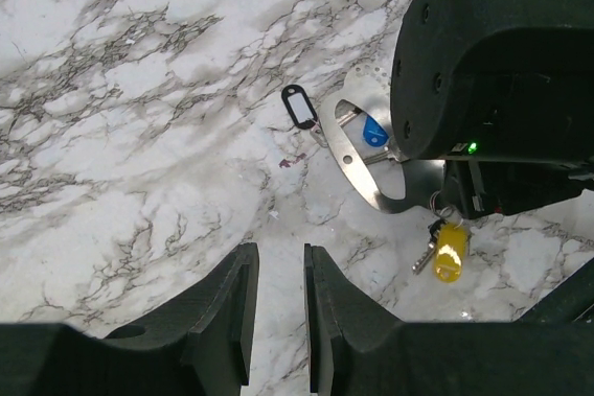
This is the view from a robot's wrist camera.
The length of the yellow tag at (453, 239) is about 4.6 centimeters.
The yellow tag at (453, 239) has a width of 2.3 centimeters.
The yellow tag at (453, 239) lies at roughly 33.0 centimeters from the camera.
